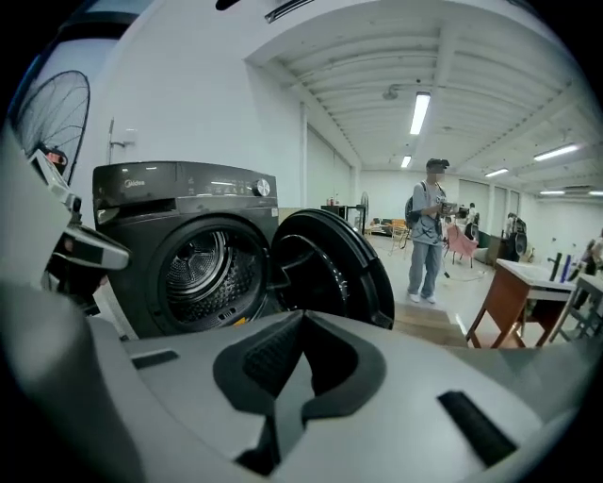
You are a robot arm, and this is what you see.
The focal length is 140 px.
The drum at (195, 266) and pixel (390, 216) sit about 5.6 m from each other.
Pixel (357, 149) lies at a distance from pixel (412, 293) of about 4.5 m.
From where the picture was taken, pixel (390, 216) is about 4.7 m away.
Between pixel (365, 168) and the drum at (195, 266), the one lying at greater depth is pixel (365, 168).
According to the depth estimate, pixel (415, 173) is 4.0 m from the camera.
